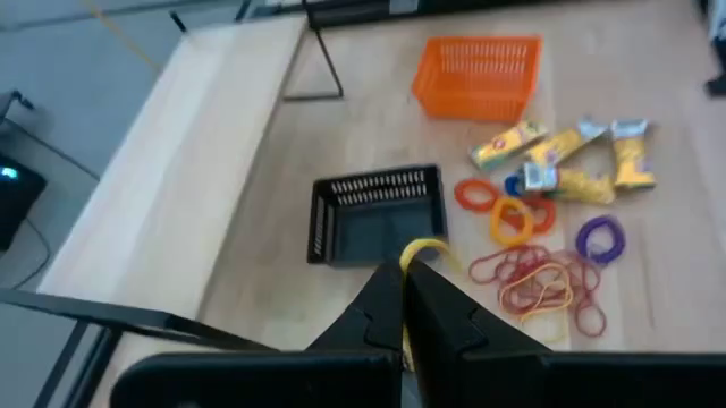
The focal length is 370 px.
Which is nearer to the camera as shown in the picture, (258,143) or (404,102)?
(258,143)

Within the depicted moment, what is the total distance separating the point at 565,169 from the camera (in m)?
0.438

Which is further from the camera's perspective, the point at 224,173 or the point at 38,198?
the point at 38,198

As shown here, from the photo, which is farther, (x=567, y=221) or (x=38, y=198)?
(x=38, y=198)

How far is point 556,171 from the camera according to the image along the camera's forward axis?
40.6cm

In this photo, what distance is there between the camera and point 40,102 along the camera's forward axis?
89.93 inches

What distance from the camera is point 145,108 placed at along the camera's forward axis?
1.489 ft

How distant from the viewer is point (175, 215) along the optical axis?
35.6 cm

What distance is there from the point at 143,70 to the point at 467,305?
2613 mm

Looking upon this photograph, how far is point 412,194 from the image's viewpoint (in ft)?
1.518

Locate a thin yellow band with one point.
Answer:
[423, 244]

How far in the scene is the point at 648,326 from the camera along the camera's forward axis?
0.341m

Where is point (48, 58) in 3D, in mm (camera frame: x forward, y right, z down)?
(2534, -2215, -1041)

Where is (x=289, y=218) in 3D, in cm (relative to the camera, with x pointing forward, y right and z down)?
(50.4, -10.4, 1.5)

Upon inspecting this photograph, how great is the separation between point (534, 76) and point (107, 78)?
2.592 metres

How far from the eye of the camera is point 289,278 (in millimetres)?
460

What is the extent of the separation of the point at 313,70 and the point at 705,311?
1.991 feet

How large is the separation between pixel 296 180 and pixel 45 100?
266.7cm
